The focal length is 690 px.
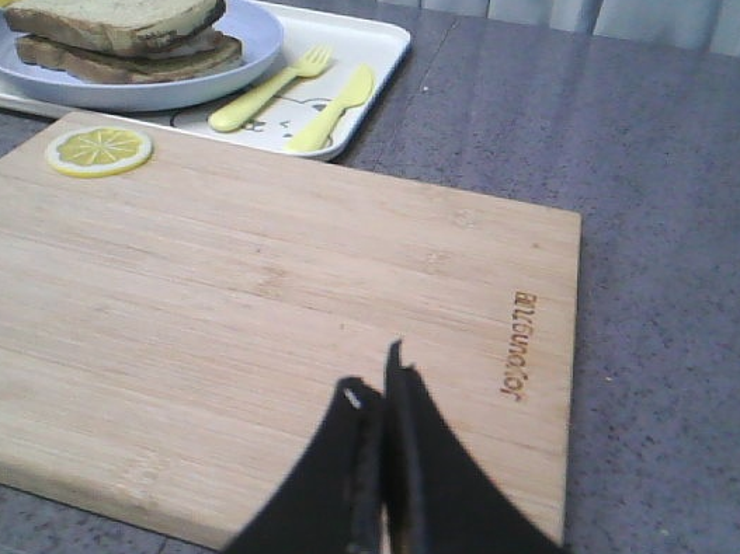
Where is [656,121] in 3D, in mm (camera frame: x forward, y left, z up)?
(545, -227, 123)

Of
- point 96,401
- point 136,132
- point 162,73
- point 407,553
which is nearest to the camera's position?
point 407,553

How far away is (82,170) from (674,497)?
335 mm

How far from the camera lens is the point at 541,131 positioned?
0.516 metres

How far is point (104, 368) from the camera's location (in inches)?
11.14

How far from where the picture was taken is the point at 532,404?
283mm

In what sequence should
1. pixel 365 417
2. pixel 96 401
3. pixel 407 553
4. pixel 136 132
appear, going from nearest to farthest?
1. pixel 407 553
2. pixel 365 417
3. pixel 96 401
4. pixel 136 132

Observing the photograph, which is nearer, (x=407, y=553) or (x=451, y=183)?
(x=407, y=553)

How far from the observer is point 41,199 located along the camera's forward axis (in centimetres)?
36.9

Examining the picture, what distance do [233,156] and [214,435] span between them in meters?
0.207

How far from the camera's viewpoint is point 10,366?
0.281 metres

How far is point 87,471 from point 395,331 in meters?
0.134

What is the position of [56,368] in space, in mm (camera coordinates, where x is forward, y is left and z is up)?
(281, 126, -36)

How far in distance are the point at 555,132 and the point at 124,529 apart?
1.315ft

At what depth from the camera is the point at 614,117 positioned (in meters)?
0.544

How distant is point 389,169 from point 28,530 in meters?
0.292

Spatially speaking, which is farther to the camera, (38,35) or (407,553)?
(38,35)

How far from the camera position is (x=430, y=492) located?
79 mm

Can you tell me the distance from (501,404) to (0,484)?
0.625 feet

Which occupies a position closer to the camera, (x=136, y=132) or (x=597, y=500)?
(x=597, y=500)

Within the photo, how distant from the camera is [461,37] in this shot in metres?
0.661

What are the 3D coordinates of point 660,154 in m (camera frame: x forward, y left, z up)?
(0.500, -0.210, 0.089)

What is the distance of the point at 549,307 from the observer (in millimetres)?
330
